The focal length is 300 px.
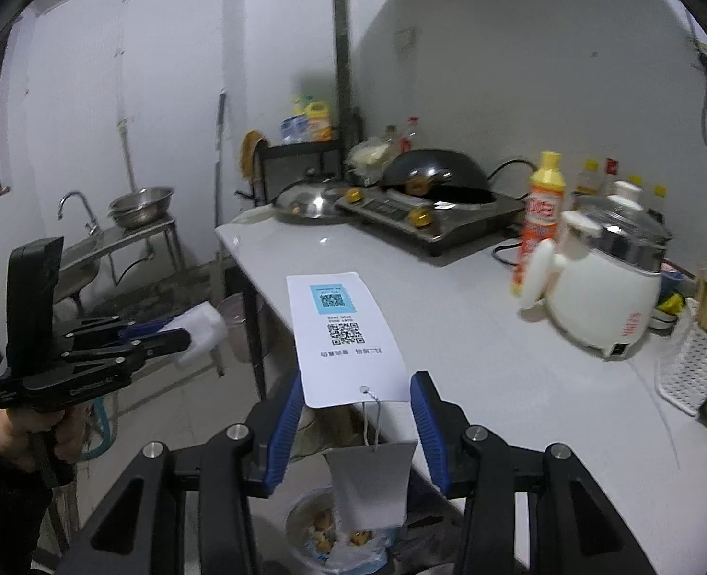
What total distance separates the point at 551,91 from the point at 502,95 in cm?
15.8

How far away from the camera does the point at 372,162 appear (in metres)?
0.84

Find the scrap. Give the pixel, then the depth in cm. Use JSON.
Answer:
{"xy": [201, 331], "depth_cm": 22.5}

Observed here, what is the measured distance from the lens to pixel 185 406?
3.492ft

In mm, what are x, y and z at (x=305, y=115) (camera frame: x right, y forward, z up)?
(-194, 1038, 698)

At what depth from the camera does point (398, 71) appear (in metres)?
0.89

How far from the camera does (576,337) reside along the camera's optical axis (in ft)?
1.03

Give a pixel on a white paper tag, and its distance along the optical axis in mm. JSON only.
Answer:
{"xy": [346, 338], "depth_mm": 140}

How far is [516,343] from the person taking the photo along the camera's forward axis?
1.113 ft

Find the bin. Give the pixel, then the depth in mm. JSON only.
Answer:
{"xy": [332, 534], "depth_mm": 521}

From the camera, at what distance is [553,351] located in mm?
316

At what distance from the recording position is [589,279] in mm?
277

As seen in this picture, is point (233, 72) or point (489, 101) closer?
point (489, 101)

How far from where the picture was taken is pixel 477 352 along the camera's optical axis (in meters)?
0.33

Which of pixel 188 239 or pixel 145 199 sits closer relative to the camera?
pixel 145 199

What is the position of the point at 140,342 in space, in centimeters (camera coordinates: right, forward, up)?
(-16.0, 17.5, -3.9)

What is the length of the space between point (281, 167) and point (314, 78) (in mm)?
458

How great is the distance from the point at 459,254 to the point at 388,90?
0.82 metres

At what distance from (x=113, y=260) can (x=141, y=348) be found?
1.59 meters

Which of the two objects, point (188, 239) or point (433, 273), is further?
point (188, 239)
